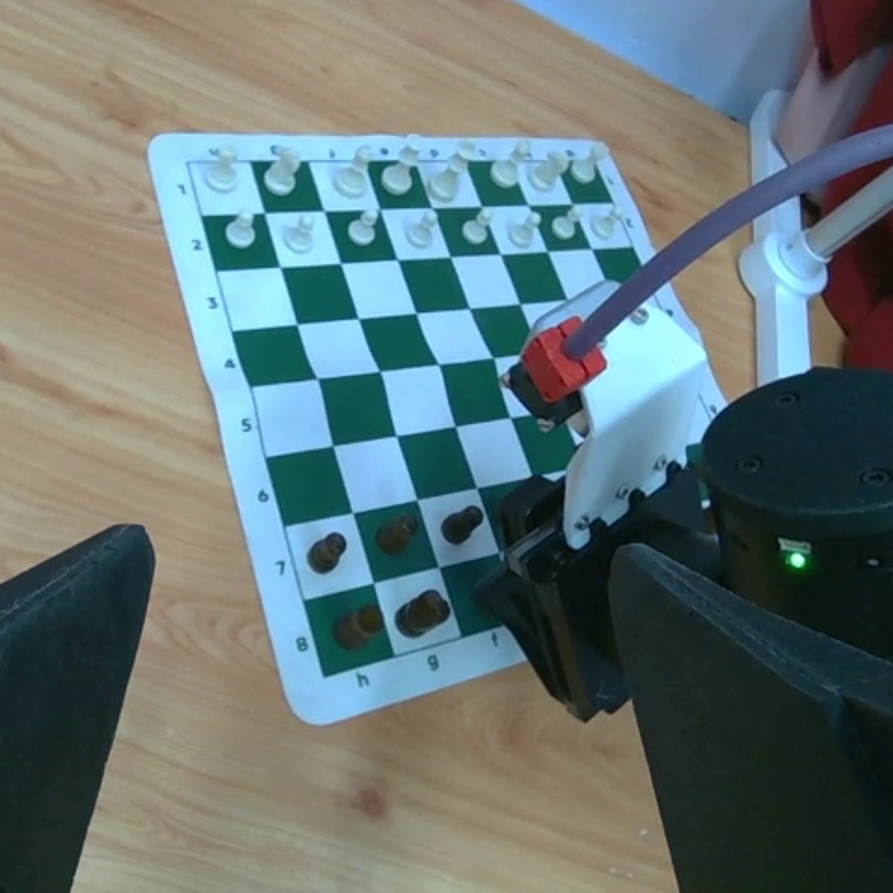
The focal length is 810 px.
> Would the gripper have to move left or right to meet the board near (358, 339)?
Should be left.
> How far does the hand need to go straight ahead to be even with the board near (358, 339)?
The board near (358, 339): 25.5 centimetres.
